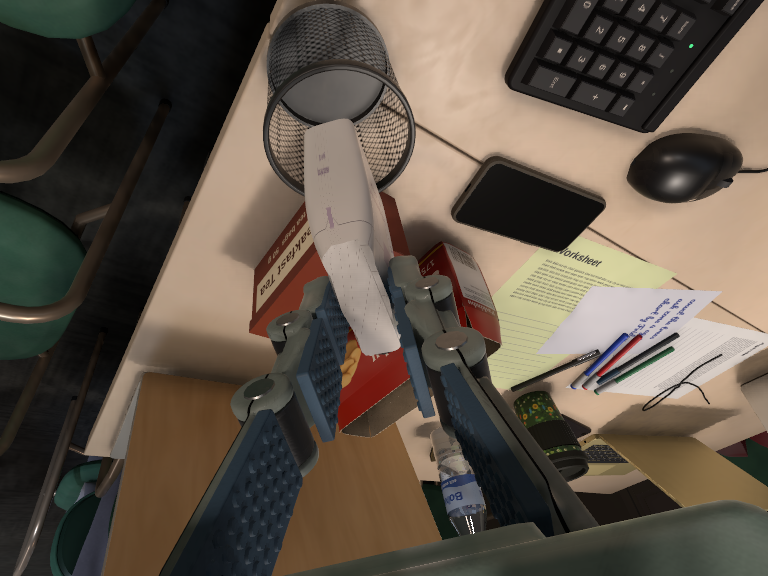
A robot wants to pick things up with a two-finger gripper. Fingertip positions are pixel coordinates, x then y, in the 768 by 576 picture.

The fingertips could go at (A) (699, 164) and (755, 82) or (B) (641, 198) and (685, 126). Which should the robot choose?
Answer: B

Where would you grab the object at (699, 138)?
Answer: [[646, 200], [695, 123]]

